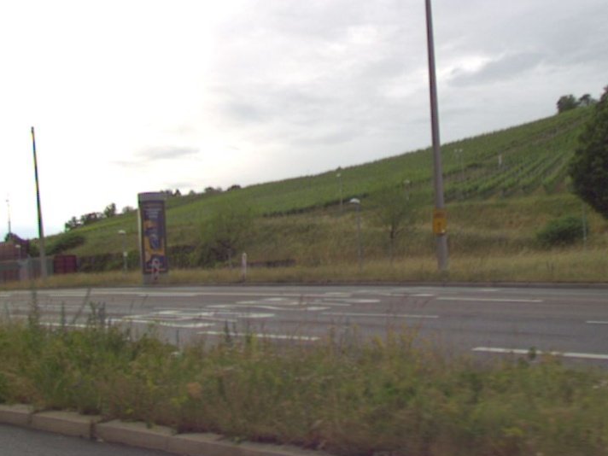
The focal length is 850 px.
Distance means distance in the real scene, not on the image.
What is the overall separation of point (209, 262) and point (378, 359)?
65619mm

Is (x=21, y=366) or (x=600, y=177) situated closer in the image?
(x=21, y=366)

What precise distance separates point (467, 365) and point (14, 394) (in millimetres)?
4771

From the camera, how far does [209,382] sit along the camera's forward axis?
332 inches

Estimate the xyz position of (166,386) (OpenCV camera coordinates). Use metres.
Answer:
(-1.32, 1.47, 8.10)

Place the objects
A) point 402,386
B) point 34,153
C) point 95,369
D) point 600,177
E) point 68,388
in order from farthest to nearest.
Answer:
point 34,153, point 600,177, point 95,369, point 68,388, point 402,386

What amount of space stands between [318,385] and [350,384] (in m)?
0.93

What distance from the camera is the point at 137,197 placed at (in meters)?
45.7

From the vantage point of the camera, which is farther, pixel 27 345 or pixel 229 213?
pixel 229 213

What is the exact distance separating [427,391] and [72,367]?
3624 millimetres

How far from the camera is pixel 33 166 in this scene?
2461 inches

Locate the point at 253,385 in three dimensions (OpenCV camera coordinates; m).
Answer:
(-0.46, 1.40, 7.74)

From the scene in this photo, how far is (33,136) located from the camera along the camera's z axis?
62.7 meters

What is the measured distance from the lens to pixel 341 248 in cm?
6355

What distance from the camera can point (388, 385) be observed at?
765 cm

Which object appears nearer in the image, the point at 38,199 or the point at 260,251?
the point at 38,199

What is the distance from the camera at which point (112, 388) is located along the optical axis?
850 centimetres

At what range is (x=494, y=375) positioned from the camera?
8.20 meters

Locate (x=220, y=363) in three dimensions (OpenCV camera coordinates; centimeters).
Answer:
(-89, 141, 909)

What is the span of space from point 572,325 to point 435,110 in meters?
19.2

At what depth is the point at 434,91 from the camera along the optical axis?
1274 inches

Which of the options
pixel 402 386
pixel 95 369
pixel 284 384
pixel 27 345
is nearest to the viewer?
pixel 402 386

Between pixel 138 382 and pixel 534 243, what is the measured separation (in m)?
49.1
